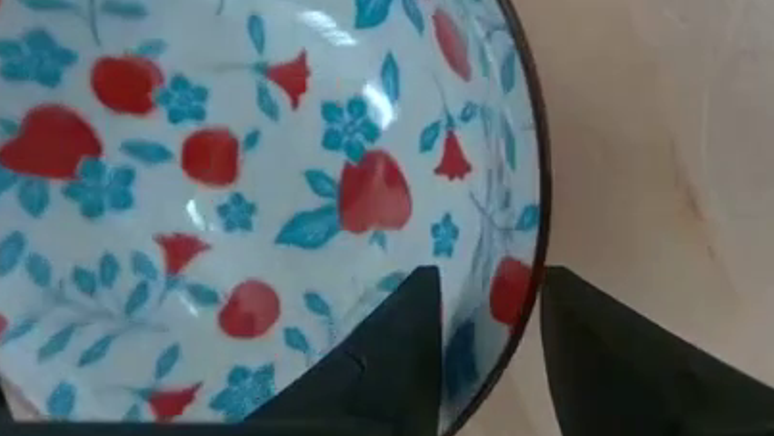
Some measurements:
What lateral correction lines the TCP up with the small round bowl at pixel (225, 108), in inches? Left by 2.3 in.
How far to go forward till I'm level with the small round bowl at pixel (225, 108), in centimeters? 4.8 cm.
